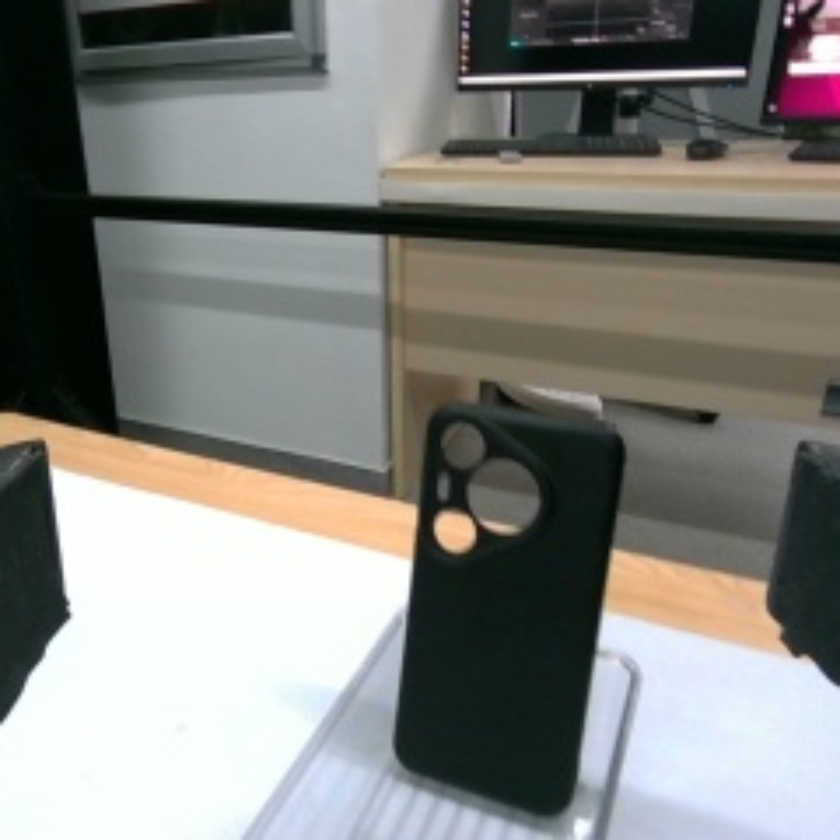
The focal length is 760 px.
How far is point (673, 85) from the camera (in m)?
1.57
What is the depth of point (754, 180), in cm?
121.1
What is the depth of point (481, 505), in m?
1.75
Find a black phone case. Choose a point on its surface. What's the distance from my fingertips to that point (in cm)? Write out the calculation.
Where the fingertips would meet: pixel (404, 463), depth ≈ 11.2 cm
Black phone case: pixel (509, 593), depth ≈ 29.9 cm
Ahead = object depth - fingertip depth = 29.9 - 11.2 = 18.7 cm
Right of the fingertips ≈ 5.6 cm
Down from the fingertips ≈ 6.2 cm
Total distance = √(ahead² + right² + down²) = √(18.7² + 5.6² + 6.2²) = 20.5 cm
